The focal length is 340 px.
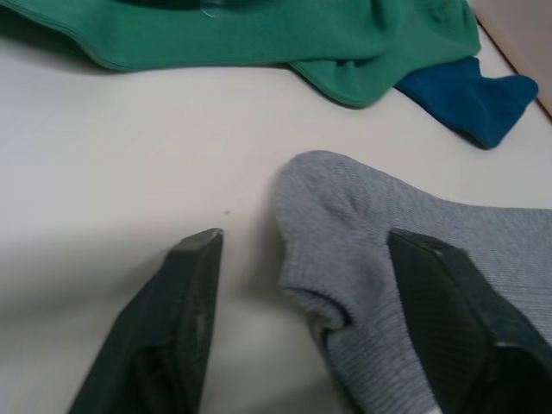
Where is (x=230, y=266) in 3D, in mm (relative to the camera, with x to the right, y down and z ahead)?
(-15, 20, 111)

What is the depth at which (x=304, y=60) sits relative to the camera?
176mm

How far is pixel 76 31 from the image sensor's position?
0.364ft

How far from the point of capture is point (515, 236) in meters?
0.170

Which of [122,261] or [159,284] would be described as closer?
[159,284]

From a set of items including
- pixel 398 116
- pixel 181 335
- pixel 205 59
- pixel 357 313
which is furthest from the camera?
pixel 398 116

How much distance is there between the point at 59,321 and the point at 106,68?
0.094 metres

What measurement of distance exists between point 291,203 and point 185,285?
5.0 centimetres

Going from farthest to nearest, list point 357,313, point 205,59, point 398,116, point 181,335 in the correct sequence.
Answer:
1. point 398,116
2. point 205,59
3. point 357,313
4. point 181,335

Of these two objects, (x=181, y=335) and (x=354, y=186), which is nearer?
(x=181, y=335)

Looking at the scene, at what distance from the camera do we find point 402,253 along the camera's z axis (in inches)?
3.41

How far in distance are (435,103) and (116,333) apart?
0.716 feet

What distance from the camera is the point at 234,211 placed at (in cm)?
12.2

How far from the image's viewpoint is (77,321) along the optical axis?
0.090 meters

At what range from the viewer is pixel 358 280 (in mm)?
99

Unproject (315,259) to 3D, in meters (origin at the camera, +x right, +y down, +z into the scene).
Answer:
(0.011, 0.015, 0.095)

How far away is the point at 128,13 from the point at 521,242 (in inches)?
8.28

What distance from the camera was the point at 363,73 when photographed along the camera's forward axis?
191mm

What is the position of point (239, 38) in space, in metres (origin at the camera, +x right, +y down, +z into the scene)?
(-0.017, -0.079, 0.160)

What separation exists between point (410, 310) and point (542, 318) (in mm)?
99

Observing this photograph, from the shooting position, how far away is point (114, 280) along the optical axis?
0.098 metres

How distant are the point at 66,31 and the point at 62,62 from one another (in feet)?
0.058

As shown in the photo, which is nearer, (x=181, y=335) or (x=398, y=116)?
(x=181, y=335)
